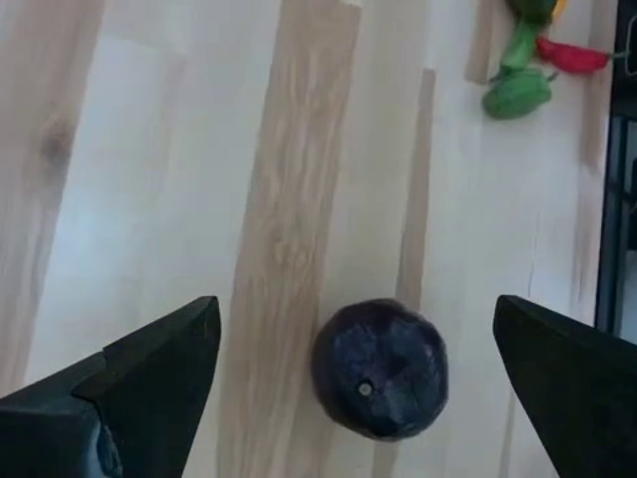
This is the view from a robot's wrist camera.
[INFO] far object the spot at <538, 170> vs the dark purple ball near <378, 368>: The spot at <538, 170>.
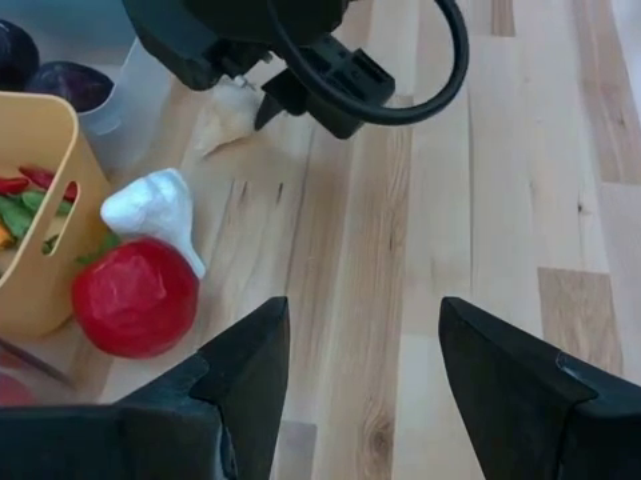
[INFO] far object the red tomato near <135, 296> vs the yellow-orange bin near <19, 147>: The yellow-orange bin.
